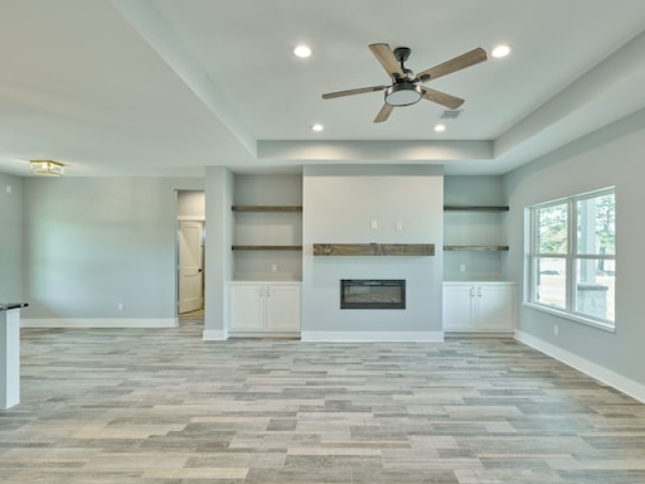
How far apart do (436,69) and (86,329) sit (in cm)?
683

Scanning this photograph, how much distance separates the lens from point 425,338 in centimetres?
536

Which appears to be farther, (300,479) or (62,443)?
(62,443)

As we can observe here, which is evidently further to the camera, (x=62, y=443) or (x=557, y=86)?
(x=557, y=86)

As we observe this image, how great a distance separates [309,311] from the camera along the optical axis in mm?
5492

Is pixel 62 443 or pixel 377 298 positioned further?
pixel 377 298

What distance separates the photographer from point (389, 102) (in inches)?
114

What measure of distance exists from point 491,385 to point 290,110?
143 inches

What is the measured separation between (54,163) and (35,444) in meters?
4.31

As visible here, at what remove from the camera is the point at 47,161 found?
210 inches

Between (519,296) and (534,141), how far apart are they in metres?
2.49

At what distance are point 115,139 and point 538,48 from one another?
438cm

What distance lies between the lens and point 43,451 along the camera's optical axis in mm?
2503

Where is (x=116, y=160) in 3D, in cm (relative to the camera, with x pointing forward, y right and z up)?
(536, -300, 118)

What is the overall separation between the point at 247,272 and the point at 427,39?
4640 millimetres

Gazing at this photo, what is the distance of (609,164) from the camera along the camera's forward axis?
11.8ft

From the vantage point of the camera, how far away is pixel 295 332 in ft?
18.8

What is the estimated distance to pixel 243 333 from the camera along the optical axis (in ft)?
19.0

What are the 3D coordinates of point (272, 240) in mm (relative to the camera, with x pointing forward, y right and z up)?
(6262, -858, 27)

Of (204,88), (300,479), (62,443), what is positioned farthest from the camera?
(204,88)

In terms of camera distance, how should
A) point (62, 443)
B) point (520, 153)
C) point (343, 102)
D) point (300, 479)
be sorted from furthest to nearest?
1. point (520, 153)
2. point (343, 102)
3. point (62, 443)
4. point (300, 479)

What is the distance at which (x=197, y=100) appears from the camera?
10.2 ft

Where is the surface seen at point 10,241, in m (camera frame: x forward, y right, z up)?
(6.37, -5.38, 0.00)
